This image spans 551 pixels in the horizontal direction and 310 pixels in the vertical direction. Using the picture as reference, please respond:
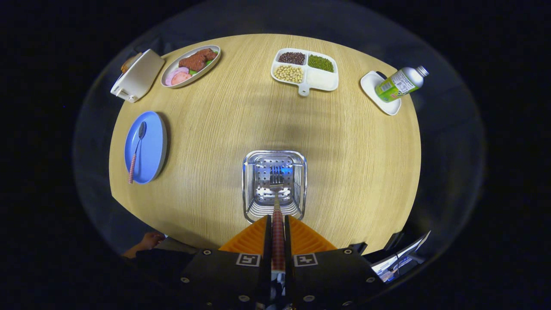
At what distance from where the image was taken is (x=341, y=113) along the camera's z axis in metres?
0.27

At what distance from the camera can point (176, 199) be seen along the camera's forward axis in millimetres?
257

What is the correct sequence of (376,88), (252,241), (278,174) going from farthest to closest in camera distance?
1. (376,88)
2. (278,174)
3. (252,241)

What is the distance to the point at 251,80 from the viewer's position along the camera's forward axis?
26.7 cm

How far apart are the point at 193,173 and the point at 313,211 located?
262 mm

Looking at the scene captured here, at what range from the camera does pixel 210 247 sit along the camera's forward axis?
259mm

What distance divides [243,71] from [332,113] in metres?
0.24

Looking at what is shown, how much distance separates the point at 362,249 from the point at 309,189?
0.25m

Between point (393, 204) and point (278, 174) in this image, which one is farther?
point (393, 204)

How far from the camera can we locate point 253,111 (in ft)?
0.86

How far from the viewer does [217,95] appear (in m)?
0.27

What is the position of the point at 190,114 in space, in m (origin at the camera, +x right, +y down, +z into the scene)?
(-0.202, -0.121, 0.262)

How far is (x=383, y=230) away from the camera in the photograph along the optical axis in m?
0.26

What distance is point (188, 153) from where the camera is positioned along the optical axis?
0.26 metres

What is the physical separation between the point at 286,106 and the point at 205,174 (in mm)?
225

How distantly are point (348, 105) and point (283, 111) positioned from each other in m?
0.15

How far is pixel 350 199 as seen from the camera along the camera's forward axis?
258mm

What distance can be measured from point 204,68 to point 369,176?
1.591 feet

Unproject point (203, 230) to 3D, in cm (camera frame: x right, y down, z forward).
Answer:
(-17.8, 18.9, 25.8)

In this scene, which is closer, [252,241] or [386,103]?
[252,241]

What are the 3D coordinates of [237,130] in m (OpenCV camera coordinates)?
(-0.081, -0.067, 0.261)

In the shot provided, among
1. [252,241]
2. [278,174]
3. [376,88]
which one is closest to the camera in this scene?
[252,241]

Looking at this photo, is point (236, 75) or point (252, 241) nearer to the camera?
point (252, 241)
